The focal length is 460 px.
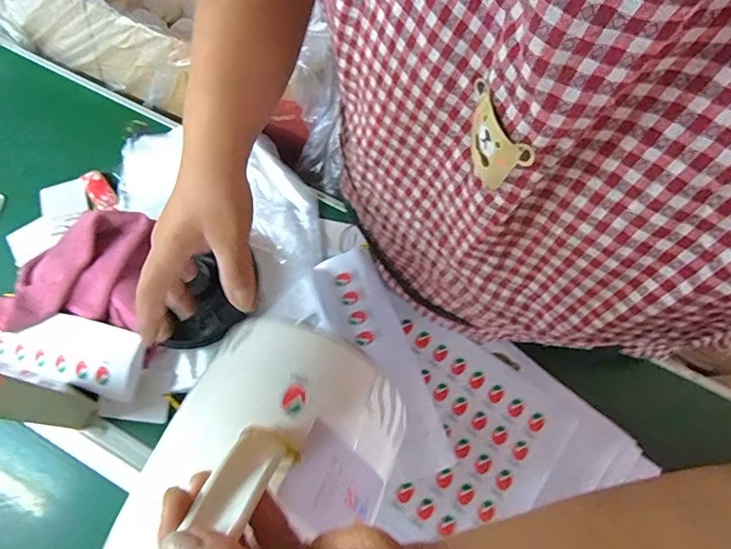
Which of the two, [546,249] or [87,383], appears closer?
[546,249]

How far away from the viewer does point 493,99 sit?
0.213 metres

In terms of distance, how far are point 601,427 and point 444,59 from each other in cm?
40.5

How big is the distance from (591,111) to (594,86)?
0.011 metres

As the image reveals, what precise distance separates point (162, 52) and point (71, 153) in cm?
16.8

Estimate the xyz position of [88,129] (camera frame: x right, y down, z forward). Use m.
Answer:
(-0.357, -0.186, 0.557)

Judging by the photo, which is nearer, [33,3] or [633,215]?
[633,215]

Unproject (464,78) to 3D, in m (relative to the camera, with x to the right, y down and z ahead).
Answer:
(0.047, -0.095, 0.232)

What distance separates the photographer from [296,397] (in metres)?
0.285

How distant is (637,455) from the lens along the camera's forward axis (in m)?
0.478

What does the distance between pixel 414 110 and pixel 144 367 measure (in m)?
0.358

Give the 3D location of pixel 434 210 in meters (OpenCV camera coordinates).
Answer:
(0.043, -0.041, 0.305)

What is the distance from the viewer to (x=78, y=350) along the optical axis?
422mm

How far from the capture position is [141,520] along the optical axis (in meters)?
0.260

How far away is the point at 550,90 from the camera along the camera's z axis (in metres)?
0.182

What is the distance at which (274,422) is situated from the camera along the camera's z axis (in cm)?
27.3

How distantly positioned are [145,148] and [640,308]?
529mm

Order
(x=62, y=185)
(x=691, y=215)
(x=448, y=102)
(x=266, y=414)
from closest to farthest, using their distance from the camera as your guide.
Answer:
(x=691, y=215), (x=448, y=102), (x=266, y=414), (x=62, y=185)

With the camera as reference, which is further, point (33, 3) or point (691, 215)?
point (33, 3)

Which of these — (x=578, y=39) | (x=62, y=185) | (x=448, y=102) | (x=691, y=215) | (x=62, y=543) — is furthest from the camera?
(x=62, y=185)

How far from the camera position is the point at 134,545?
0.827 ft

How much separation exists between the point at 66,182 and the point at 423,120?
46.1cm

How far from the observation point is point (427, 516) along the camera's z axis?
0.429 metres
